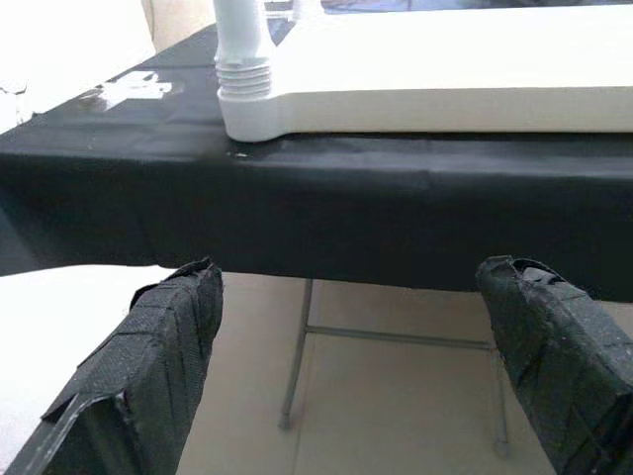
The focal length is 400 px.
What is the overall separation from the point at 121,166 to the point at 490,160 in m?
0.264

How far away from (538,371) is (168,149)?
0.292 metres

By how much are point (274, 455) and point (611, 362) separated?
0.862 meters

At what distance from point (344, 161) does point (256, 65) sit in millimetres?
97

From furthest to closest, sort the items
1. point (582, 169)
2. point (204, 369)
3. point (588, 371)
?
point (582, 169) → point (204, 369) → point (588, 371)

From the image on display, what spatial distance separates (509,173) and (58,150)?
0.343 meters

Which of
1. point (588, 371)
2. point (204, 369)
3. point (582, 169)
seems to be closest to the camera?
point (588, 371)

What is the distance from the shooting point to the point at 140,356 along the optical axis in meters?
0.065

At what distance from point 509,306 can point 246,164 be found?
0.220 m

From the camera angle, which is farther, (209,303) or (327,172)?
(327,172)

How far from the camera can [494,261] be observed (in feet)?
0.321

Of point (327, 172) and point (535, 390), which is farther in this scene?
point (327, 172)

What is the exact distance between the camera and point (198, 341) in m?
0.086

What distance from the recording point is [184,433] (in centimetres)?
7.6

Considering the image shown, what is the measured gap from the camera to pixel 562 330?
0.071m

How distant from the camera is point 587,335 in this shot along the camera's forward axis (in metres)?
0.067

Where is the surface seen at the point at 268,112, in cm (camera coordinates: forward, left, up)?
(29.2, 3.5, 8.7)

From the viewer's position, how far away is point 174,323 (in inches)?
3.00

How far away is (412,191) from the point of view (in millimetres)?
251

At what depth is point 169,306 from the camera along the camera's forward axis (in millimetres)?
78

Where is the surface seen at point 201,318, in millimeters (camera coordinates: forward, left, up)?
(89, 26, -20)

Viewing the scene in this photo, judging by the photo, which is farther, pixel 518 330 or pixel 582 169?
pixel 582 169

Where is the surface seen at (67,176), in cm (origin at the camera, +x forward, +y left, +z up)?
(30.6, 19.3, 4.2)
